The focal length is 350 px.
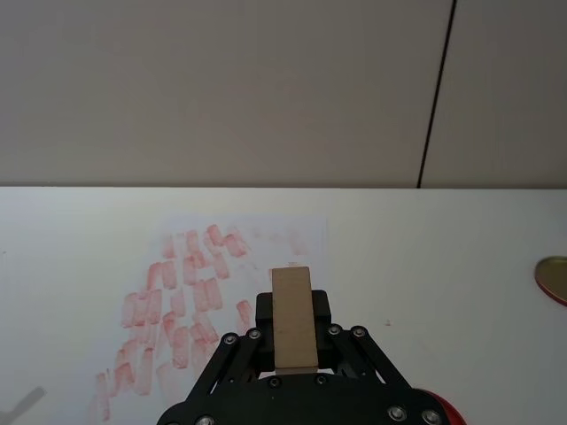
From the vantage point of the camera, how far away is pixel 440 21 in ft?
1.07

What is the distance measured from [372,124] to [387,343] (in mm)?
236

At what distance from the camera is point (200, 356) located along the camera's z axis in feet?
0.96

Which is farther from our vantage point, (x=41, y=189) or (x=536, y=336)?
(x=41, y=189)

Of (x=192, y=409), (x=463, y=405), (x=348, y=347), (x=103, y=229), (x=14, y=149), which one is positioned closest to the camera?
(x=192, y=409)

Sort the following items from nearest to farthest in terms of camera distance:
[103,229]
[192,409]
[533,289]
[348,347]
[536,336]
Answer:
[192,409], [348,347], [536,336], [533,289], [103,229]

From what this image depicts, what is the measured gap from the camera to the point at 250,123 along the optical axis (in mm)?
412

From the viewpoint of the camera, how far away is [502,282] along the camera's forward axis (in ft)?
1.07

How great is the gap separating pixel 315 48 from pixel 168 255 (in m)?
0.27

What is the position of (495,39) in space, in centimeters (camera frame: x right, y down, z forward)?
(20.3, -16.5, 33.0)

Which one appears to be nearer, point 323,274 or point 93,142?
point 323,274

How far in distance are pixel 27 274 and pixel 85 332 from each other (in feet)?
0.38

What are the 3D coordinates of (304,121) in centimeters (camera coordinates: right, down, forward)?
(2.5, -10.5, 40.4)

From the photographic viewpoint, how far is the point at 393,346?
0.945 feet

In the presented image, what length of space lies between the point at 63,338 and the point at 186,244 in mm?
142

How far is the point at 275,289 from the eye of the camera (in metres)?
0.16

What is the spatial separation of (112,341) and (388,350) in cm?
23.8

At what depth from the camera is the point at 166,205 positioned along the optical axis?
44.4cm

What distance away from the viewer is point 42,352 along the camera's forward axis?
301 mm

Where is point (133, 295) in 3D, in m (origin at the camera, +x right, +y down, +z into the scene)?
(-0.147, 0.081, 0.340)

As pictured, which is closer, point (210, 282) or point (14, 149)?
point (210, 282)

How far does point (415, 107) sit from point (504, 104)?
9.2 centimetres

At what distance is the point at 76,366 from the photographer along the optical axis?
0.29 metres
